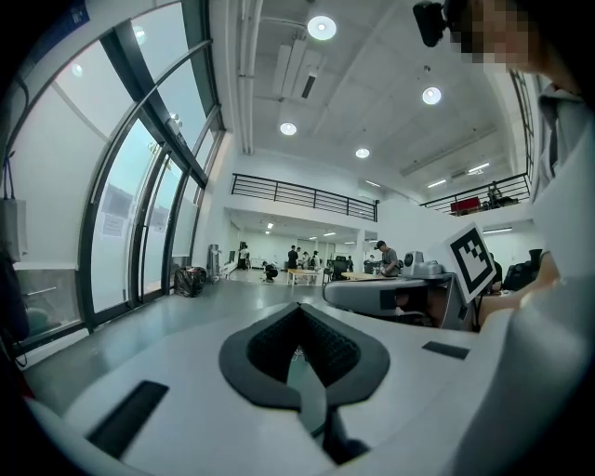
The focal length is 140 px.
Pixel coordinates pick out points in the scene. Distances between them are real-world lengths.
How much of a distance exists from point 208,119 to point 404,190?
9.030 metres

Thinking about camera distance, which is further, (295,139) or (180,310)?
(295,139)

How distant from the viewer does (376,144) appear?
4745mm

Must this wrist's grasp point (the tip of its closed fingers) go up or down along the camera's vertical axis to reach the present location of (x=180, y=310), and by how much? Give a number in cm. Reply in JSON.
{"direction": "down", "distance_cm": 109.4}

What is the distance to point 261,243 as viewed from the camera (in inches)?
285.23

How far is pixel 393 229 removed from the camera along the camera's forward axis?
4.918 metres

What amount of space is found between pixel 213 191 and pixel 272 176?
7.968 ft

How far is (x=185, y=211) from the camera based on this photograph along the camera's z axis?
2.506m

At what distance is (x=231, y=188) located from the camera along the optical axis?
452.0cm

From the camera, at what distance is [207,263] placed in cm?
343.1

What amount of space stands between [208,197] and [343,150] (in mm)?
5685

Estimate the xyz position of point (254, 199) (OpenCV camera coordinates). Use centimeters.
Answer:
(-149.4, -124.6, 459.7)

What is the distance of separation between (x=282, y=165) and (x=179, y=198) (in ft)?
13.129

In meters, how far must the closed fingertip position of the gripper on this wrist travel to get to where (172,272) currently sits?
3.341

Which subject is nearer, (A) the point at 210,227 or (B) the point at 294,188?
(A) the point at 210,227

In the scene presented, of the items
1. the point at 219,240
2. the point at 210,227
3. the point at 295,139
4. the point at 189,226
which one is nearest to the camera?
the point at 189,226

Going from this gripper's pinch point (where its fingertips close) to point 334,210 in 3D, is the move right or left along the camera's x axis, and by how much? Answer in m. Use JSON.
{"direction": "right", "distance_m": 1.428}

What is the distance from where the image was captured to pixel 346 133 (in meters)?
4.519

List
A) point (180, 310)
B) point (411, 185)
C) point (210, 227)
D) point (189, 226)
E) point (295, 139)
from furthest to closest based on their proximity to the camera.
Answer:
point (411, 185) > point (295, 139) > point (210, 227) > point (189, 226) > point (180, 310)

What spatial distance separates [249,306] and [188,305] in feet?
3.593

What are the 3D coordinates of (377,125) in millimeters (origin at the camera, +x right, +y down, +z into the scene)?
(2821, -3922, 3791)

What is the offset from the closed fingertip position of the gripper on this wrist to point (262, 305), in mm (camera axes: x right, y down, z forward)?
(-712, 1336, 2472)

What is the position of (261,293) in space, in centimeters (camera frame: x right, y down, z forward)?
(-93.6, 148.8, 340.8)

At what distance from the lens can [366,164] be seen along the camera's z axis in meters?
5.868

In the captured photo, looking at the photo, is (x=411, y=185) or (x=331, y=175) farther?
(x=411, y=185)

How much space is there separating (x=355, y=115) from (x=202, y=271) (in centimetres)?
633.9

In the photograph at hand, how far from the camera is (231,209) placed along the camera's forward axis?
4701mm
